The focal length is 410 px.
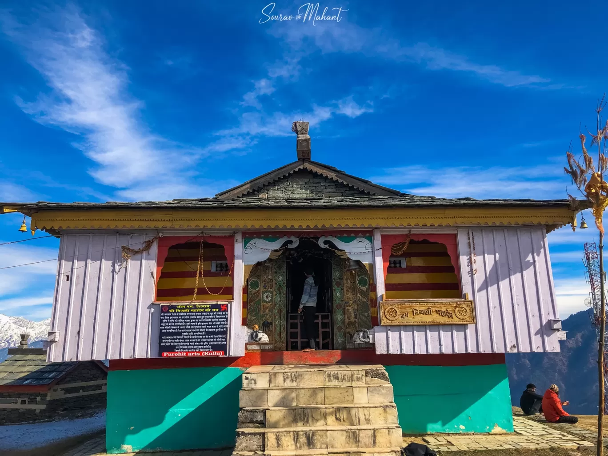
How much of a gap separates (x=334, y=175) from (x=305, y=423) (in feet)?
29.1

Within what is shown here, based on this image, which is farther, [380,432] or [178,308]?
[178,308]

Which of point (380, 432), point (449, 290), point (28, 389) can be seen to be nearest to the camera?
point (380, 432)

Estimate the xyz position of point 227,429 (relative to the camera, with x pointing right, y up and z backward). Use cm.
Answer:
(-162, -427, -863)

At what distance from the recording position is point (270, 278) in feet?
32.9

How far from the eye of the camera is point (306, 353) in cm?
886

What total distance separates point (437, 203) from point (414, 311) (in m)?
2.32

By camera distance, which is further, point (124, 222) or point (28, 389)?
point (28, 389)

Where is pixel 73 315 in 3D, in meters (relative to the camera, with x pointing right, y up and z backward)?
(-4.74, -1.79, -8.35)

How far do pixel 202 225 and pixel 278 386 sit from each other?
3.68 metres

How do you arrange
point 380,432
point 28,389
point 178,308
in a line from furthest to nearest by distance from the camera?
point 28,389 > point 178,308 > point 380,432

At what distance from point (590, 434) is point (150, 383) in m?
9.27

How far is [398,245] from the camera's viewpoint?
32.3ft

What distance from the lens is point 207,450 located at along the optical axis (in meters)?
8.44

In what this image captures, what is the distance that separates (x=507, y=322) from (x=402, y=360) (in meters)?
2.33

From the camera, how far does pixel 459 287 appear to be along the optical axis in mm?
9000

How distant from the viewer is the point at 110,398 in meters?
8.70

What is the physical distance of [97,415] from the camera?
14.9 meters

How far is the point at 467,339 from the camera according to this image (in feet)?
27.5

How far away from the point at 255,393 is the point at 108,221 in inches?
185

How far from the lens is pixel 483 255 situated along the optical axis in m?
8.77

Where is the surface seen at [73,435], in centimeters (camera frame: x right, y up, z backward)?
(-657, -592, -1159)
